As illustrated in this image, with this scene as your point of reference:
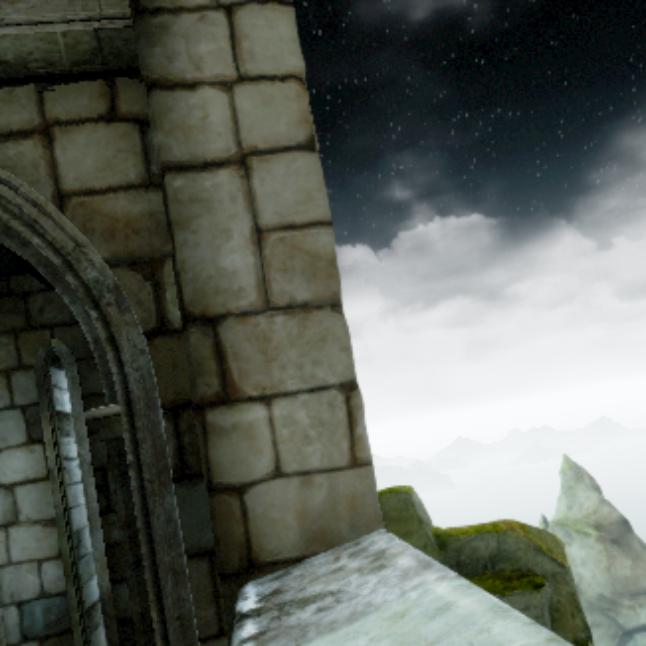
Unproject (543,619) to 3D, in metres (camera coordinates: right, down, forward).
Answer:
(1.91, 2.57, 5.13)

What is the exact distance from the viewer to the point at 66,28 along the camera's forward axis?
10.9 ft

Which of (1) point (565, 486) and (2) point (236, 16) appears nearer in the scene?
(2) point (236, 16)

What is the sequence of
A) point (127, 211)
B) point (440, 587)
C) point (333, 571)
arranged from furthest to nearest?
1. point (127, 211)
2. point (333, 571)
3. point (440, 587)

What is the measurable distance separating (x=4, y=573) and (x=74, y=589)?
25.1 inches

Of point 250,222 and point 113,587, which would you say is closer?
point 250,222

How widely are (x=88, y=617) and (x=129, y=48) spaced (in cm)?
499

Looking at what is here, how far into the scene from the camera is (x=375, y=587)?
5.93 feet

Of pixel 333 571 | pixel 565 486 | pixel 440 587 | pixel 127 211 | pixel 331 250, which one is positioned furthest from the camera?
pixel 565 486

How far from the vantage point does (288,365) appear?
2.75 metres

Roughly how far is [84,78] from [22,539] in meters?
4.40

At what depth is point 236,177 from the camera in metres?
2.90

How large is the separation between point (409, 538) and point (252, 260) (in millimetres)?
3819

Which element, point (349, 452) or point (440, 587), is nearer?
point (440, 587)

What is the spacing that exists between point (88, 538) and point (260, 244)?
4.79 metres

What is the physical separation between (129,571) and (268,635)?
1.42 meters

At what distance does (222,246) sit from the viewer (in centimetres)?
283

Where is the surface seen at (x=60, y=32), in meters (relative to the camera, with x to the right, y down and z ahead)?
(-1.24, -1.35, 3.27)

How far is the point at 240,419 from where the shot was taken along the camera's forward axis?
269 centimetres

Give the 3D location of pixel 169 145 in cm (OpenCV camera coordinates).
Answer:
(-66, -75, 289)

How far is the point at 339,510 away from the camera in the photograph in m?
2.65

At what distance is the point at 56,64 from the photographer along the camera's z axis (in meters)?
3.23

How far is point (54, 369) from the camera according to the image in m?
6.36
